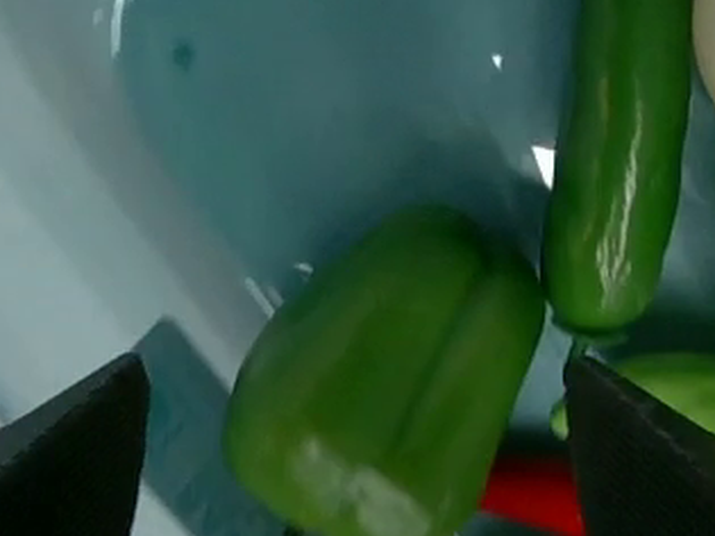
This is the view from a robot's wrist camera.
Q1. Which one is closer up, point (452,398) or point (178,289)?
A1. point (452,398)

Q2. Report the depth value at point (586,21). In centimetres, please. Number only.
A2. 21.5

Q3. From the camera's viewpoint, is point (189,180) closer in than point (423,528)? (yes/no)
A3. no

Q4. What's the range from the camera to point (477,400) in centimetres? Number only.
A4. 21.9

